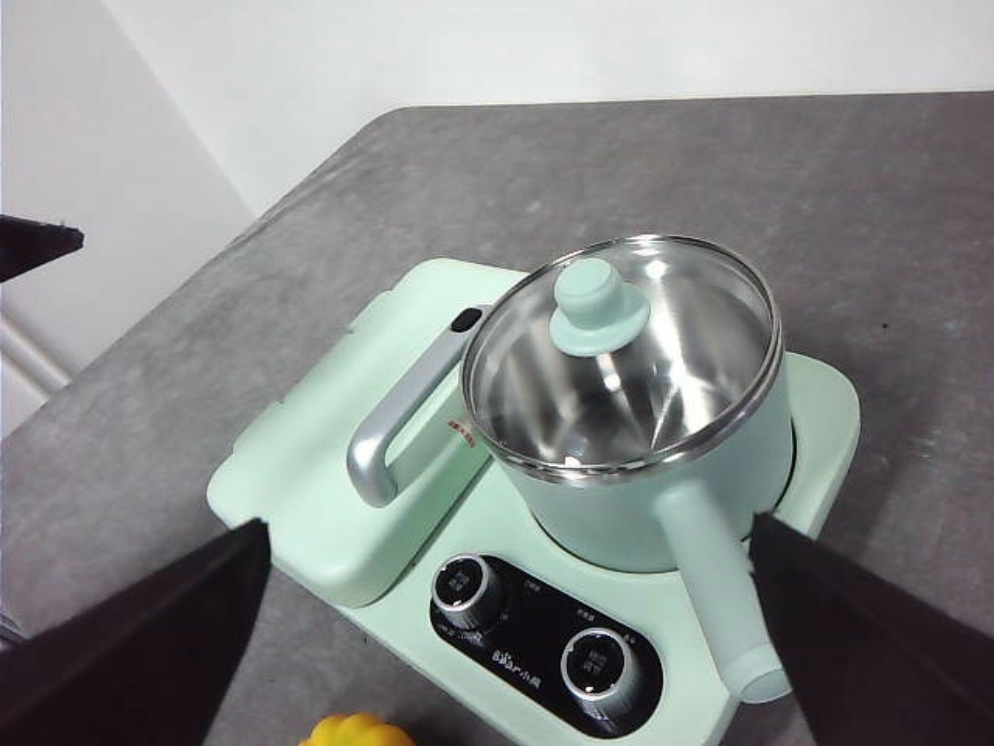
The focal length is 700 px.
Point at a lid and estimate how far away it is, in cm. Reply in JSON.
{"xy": [632, 350], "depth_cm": 32.8}
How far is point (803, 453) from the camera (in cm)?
37.0
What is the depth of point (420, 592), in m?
0.393
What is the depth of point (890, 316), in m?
0.483
